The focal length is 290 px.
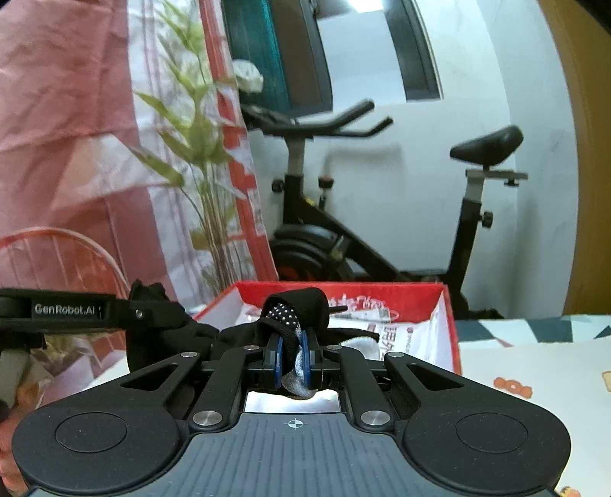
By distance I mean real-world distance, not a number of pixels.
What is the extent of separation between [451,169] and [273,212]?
0.694 metres

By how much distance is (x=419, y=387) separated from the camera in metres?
0.071

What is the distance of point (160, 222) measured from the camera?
563mm

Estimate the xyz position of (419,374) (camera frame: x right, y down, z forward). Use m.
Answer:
(0.042, 0.036, 0.084)

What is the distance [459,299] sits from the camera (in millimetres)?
809

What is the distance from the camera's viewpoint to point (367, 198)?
1088mm

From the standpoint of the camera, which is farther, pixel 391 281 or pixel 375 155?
pixel 375 155

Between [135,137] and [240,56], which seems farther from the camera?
[240,56]

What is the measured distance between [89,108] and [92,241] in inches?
10.09

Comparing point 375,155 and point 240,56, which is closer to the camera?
point 375,155

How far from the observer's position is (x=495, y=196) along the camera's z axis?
86.0 cm

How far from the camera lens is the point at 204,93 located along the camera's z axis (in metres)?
0.630

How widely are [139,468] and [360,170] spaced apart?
1.146 metres

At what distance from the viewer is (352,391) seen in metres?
0.073

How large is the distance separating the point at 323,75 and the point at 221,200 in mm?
858

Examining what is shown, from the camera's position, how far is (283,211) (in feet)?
3.203

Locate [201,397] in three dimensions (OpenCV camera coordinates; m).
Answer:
(-0.025, 0.035, 0.069)

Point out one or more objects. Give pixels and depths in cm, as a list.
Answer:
- red strawberry box (445, 306): 27.7 cm
